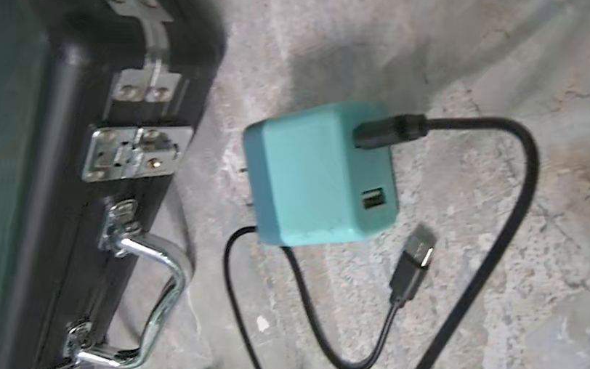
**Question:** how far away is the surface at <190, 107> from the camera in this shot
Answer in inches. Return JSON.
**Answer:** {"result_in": 8.7}

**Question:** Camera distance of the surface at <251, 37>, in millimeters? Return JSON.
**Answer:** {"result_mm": 209}

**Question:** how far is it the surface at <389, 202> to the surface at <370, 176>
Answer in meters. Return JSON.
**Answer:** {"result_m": 0.012}

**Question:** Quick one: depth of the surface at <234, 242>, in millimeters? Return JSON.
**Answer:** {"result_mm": 235}

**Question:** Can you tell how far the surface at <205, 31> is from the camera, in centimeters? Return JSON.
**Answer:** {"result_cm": 21.5}

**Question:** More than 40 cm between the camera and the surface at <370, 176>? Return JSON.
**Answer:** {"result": false}

